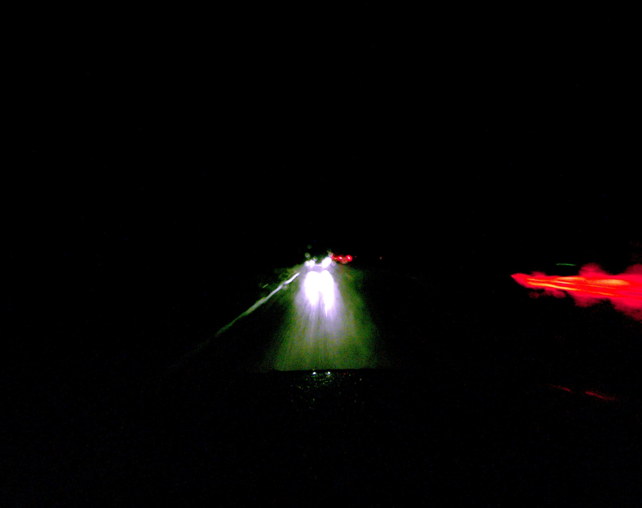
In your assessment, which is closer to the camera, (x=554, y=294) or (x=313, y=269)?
(x=554, y=294)

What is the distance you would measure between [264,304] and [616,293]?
7.72 meters

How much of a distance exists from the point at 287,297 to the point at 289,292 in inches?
45.7

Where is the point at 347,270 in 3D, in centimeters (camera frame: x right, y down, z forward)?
(247, 139, 2221)

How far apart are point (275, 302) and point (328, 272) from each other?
42.3 feet

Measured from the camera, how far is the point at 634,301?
235cm

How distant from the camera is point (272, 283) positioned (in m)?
12.2

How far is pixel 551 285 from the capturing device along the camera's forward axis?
10.7ft

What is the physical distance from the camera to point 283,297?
9.26 metres

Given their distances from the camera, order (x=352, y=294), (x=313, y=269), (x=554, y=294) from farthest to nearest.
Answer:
(x=313, y=269)
(x=352, y=294)
(x=554, y=294)

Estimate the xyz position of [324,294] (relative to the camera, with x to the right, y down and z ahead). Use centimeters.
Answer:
(8, 159, 956)

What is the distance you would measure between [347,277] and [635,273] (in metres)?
13.3

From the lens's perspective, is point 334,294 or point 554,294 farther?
point 334,294

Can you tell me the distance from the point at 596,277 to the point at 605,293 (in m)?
0.28

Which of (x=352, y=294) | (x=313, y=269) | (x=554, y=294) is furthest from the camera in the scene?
(x=313, y=269)

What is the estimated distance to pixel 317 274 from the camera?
18.9 m

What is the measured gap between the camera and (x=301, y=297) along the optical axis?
8.98 meters

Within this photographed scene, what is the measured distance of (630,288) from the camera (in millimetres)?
2377

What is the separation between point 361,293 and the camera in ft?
30.5

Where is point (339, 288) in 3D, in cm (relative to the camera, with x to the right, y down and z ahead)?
(83, 156, 1101)

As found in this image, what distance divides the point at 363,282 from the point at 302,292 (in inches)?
160

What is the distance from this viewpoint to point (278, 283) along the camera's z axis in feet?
41.2
